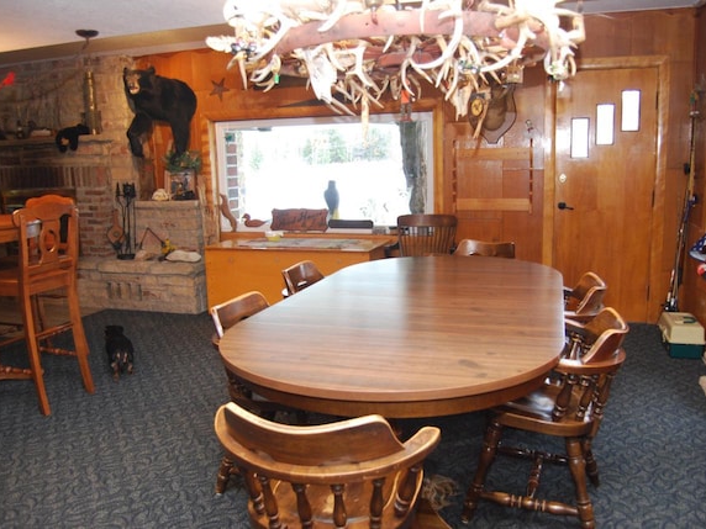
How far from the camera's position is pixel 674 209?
14.7 feet

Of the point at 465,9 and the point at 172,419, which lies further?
the point at 172,419

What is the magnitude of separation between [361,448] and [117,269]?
490 centimetres

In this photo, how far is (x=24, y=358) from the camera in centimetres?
427

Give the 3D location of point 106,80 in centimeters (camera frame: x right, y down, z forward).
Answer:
(-239, -178, 575)

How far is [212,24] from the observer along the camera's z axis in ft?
14.2

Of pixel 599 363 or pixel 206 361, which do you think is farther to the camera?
pixel 206 361

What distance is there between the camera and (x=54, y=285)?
11.2 feet

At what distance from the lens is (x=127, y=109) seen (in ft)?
18.7

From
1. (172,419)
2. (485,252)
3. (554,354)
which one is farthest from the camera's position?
(485,252)

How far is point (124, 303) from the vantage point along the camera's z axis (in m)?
5.67

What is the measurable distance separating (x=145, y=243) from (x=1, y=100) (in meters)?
2.37

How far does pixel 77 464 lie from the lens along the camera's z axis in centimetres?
274

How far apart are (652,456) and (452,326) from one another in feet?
4.23

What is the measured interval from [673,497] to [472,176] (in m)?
3.11

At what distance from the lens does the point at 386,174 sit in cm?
530

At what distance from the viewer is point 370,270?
127 inches

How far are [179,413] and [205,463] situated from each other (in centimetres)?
62

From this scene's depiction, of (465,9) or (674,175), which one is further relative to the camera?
(674,175)

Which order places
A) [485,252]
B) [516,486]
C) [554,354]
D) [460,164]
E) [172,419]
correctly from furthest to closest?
[460,164] > [485,252] > [172,419] > [516,486] > [554,354]

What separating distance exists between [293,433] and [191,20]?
376 cm

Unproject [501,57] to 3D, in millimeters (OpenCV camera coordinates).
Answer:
(602, -839, 2355)

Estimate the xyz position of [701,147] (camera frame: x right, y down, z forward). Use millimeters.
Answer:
(2486, -836, 4109)
